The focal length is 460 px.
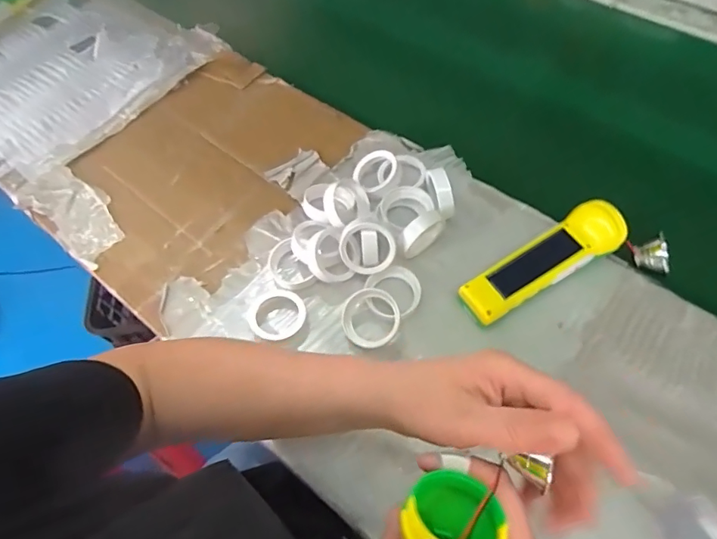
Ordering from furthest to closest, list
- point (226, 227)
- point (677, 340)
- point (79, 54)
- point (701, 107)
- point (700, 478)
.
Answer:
1. point (79, 54)
2. point (701, 107)
3. point (226, 227)
4. point (677, 340)
5. point (700, 478)

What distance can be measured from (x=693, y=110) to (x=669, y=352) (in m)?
0.35

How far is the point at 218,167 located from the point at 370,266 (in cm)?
23.3

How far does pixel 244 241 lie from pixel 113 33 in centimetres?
41.6

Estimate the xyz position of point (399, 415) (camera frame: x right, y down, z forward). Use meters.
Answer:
(0.025, 0.087, 0.272)

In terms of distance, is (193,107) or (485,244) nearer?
(485,244)

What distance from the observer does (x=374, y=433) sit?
1.227 feet

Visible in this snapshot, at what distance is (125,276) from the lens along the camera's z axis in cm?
47.7

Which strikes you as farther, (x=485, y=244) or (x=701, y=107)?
(x=701, y=107)

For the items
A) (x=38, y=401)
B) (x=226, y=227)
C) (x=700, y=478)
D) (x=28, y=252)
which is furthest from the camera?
(x=28, y=252)

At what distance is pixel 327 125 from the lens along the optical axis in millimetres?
576

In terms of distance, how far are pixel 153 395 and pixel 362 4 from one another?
3.572ft

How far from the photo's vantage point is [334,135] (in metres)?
0.57

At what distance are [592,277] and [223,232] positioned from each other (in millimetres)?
379

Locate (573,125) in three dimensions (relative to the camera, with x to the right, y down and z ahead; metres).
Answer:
(0.296, -0.198, 0.630)

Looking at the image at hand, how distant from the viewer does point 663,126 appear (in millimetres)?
579

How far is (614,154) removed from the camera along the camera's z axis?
1.961ft

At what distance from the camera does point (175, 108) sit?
603mm

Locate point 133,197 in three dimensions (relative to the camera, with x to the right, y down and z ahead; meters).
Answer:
(-0.260, -0.083, 0.528)

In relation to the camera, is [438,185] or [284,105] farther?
[284,105]

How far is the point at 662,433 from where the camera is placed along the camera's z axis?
369mm

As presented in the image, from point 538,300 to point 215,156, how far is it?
39.7 centimetres

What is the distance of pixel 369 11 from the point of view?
112.1 cm
